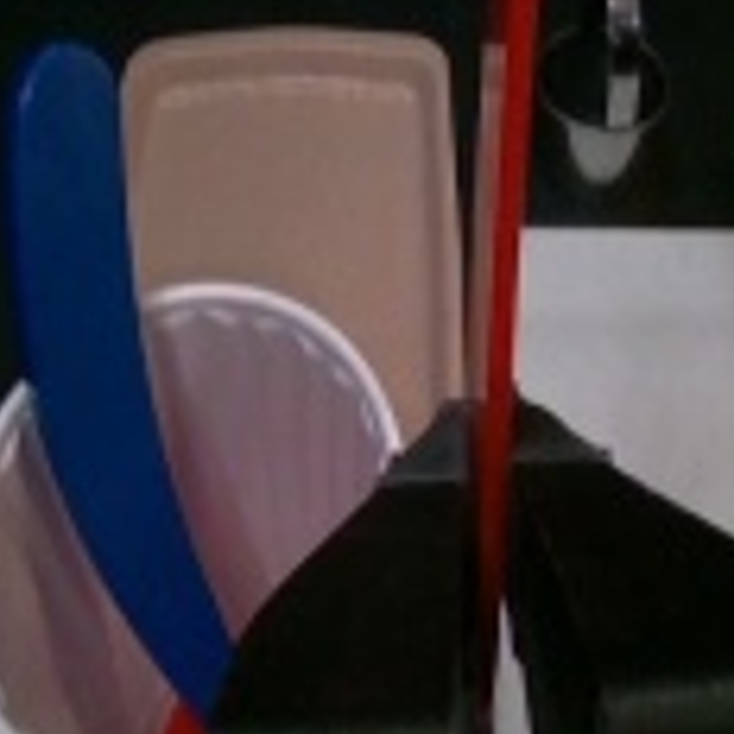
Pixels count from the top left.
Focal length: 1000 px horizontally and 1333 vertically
[INFO] nearest pick (the spot at pixel (654, 287), the spot at pixel (281, 515)): The spot at pixel (281, 515)
[INFO] shallower of the spot at pixel (186, 9) and the spot at pixel (262, 192): The spot at pixel (262, 192)
[INFO] Euclidean distance the spot at pixel (60, 692) to the spot at pixel (174, 205): 8.0 in
[INFO] the spot at pixel (174, 205) observed depth: 16.4 in
[INFO] d_depth(the spot at pixel (395, 230), the spot at pixel (60, 692)): 6.3 in
